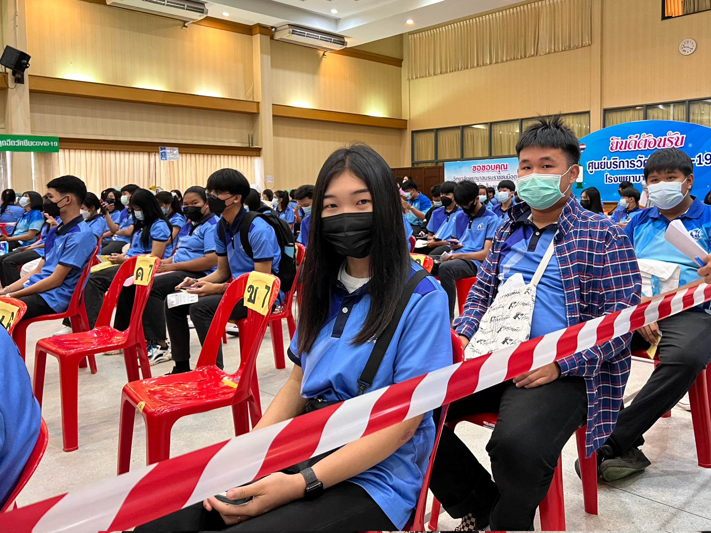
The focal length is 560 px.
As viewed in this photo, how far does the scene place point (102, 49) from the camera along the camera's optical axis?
43.0 feet

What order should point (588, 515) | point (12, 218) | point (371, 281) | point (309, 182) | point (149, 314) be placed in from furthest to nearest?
point (309, 182) > point (12, 218) > point (149, 314) > point (588, 515) > point (371, 281)

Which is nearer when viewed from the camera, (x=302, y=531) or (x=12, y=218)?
(x=302, y=531)

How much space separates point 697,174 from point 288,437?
8232 mm

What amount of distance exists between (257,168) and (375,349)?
15.1 m

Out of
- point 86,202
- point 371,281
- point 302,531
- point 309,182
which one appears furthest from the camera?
point 309,182

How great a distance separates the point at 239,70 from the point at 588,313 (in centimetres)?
1517

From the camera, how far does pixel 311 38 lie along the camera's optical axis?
50.6 ft

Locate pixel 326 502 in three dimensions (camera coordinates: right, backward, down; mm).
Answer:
(-61, -1181, 496)

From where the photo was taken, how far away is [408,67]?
62.4 feet

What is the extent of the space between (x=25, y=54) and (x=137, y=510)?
42.8 feet

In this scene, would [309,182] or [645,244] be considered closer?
[645,244]

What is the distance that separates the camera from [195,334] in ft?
17.2

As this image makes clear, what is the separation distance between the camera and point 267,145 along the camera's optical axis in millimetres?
15656

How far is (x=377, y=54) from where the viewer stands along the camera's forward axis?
1847 centimetres

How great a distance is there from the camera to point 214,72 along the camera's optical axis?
590 inches

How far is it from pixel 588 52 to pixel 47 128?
13.3 meters

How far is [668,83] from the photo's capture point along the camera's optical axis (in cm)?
1343

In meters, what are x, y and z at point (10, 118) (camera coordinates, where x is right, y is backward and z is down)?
(-7.20, -11.74, -3.09)

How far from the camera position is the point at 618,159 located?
877 centimetres

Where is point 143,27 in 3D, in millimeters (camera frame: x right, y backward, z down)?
(-5177, -13742, -5840)

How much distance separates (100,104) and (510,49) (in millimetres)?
11087

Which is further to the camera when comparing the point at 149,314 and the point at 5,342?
the point at 149,314
